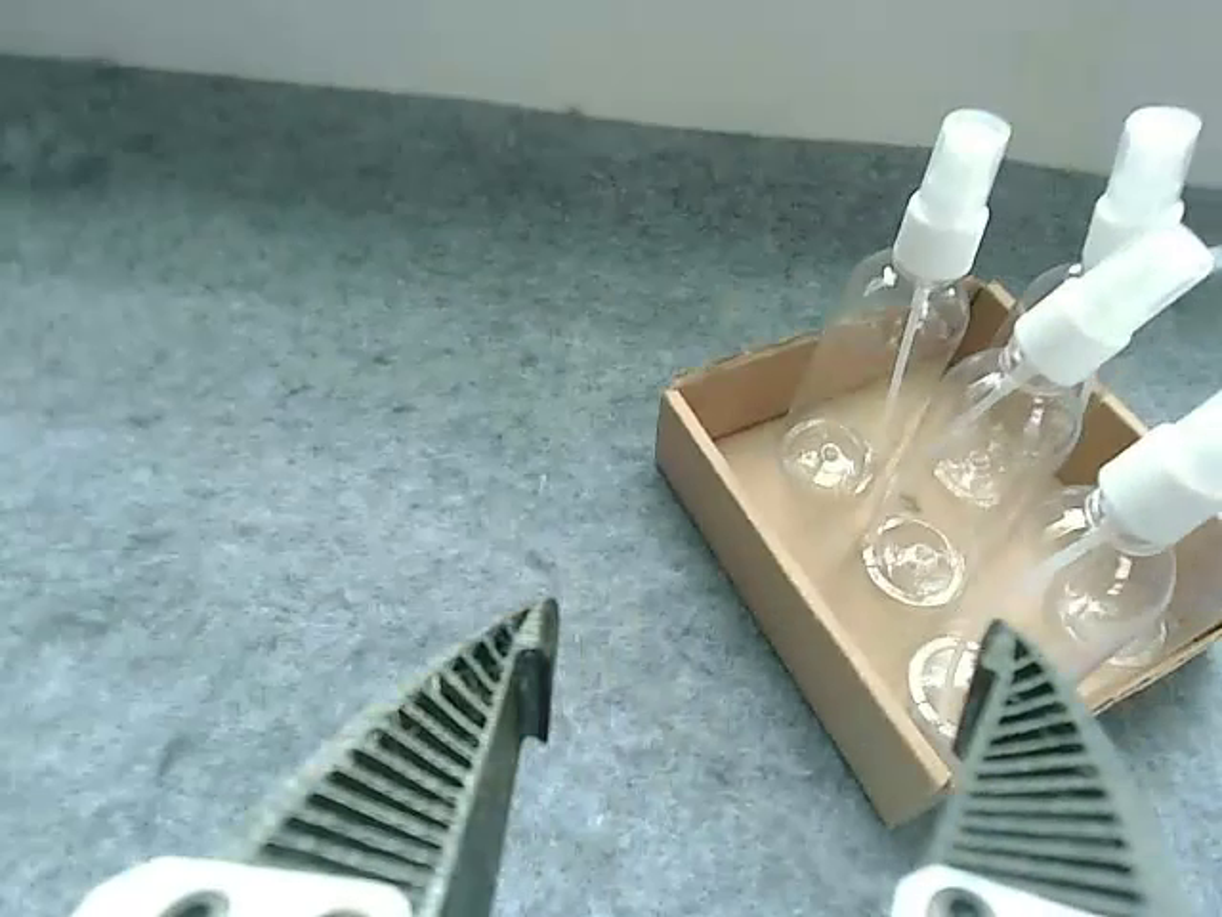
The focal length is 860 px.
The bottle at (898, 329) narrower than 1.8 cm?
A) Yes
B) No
B)
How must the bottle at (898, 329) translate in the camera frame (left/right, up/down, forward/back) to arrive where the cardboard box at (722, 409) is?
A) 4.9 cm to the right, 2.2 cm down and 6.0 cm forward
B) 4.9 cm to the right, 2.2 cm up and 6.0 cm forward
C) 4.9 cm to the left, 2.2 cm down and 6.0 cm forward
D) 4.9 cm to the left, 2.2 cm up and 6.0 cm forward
C)
